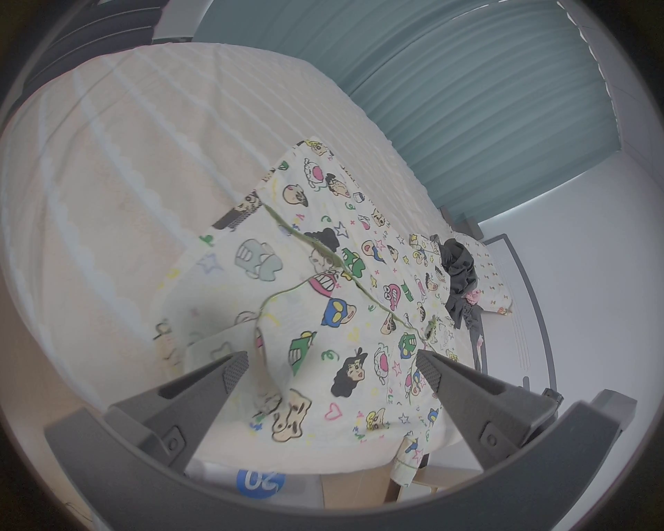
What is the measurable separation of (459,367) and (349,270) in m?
0.194

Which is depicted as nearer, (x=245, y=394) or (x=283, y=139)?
(x=245, y=394)

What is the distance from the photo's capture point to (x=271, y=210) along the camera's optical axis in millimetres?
193

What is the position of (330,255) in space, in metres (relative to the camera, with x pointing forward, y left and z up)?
(0.223, 0.001, 0.012)

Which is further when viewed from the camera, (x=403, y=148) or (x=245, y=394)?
(x=403, y=148)

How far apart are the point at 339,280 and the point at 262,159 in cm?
19.8

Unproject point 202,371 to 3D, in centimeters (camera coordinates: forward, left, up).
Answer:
(6.0, 5.6, -4.7)

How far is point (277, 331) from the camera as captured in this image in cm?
15.5

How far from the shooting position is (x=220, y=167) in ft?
0.560

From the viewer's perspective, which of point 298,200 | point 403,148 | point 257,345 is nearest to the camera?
point 257,345

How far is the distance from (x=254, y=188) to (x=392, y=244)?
30.6 centimetres

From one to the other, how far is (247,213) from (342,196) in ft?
0.618

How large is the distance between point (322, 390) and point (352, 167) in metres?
0.450

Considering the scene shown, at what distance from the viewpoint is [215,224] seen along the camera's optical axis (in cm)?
14.7

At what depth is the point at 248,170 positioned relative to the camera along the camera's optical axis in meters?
0.198

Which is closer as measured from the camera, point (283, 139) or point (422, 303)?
point (283, 139)

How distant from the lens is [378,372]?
8.77 inches

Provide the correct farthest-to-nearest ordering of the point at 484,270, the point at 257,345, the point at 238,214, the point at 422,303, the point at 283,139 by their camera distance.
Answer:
the point at 484,270 > the point at 422,303 > the point at 283,139 > the point at 238,214 > the point at 257,345

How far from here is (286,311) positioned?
168 millimetres

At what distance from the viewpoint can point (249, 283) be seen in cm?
15.2

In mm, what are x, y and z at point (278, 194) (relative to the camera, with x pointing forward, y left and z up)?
(213, 66, 89)

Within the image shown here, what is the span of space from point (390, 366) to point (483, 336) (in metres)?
1.211

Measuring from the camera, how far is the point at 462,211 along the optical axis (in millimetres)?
1542
